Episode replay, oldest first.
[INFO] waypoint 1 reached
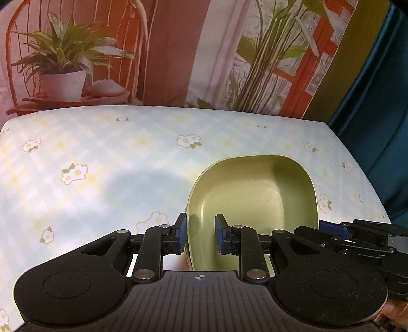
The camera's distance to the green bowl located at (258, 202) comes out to 19.9 centimeters.
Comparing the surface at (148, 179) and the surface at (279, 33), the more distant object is the surface at (279, 33).
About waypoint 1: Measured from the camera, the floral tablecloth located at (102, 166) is 24.3 centimeters away.
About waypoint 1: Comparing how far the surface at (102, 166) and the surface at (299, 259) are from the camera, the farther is the surface at (102, 166).
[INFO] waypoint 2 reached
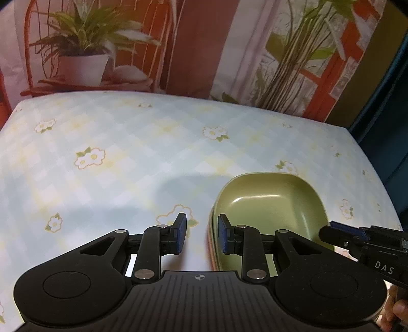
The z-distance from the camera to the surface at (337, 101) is 44.8 centimeters.
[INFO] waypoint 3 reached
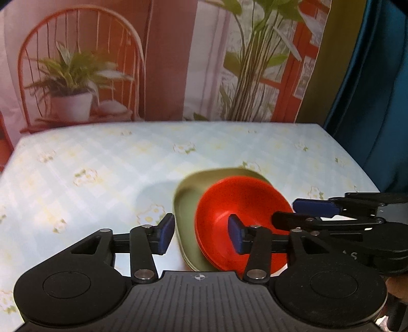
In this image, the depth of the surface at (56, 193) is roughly 23.5 centimeters.
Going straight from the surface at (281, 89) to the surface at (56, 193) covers 60.2 centimeters.
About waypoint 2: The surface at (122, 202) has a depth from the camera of 18.8 centimeters.
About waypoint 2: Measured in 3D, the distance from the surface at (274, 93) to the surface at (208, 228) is 39.8 centimeters.
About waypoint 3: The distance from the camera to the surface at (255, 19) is 33.8 centimeters.
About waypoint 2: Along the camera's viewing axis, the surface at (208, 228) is 19.4 centimeters out.
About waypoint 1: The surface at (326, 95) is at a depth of 50.0 centimeters.
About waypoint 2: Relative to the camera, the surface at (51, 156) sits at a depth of 19.7 centimeters.
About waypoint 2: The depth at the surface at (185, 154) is 25.7 centimeters.
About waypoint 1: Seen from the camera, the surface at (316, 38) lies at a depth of 32.7 centimeters.
